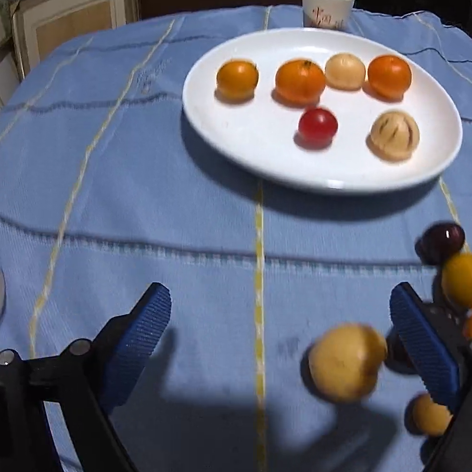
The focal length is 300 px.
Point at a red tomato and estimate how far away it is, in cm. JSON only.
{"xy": [318, 126], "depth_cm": 21.6}
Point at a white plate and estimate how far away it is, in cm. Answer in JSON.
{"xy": [246, 136], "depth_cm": 23.7}
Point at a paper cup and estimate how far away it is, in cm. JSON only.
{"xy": [327, 6], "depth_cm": 29.6}
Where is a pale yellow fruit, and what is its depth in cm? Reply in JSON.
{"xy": [347, 362], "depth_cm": 12.0}
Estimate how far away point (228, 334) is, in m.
0.157
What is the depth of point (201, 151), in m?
0.235
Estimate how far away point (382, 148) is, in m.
0.220
